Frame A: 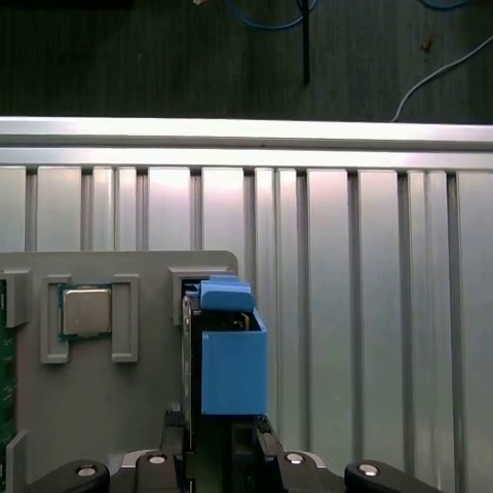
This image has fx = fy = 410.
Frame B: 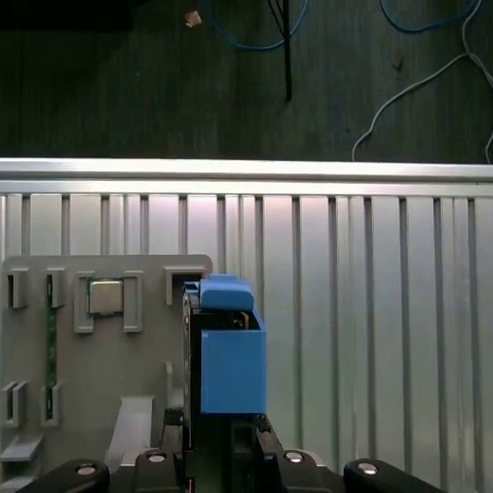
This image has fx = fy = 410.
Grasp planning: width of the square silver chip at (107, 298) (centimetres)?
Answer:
3 cm
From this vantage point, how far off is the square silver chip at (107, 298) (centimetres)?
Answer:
39 cm
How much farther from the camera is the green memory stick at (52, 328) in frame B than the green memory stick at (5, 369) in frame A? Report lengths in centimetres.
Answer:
13 cm
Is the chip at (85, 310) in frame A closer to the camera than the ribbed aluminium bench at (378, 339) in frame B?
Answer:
yes
